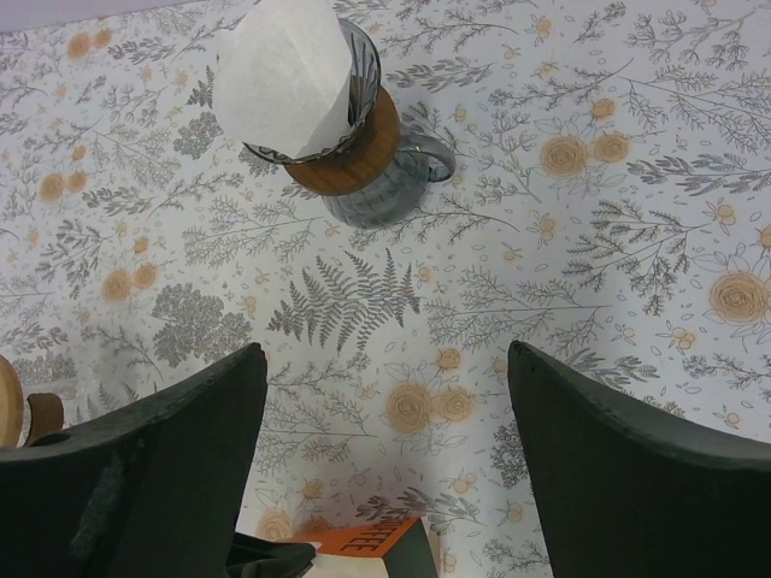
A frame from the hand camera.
<question>left/right distance from the fingertips to the wooden disc at [339, 175]
Answer in a sentence.</question>
<answer>I'd say 3.6 centimeters to the left.</answer>
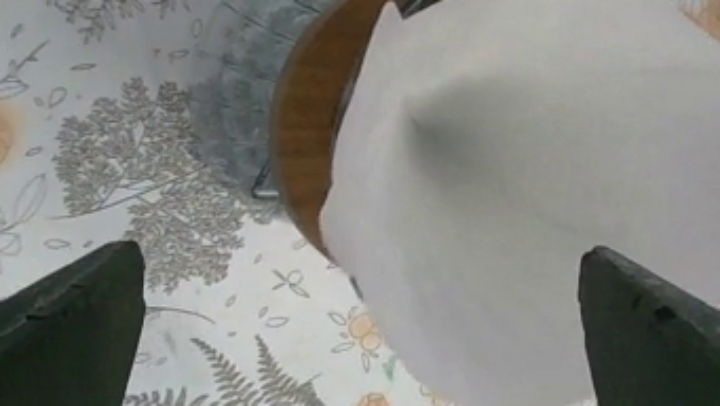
<question>left/right distance from the fingertips to the white paper coffee filter
Answer in a sentence.</question>
<answer>I'd say 3.9 centimeters to the right.</answer>
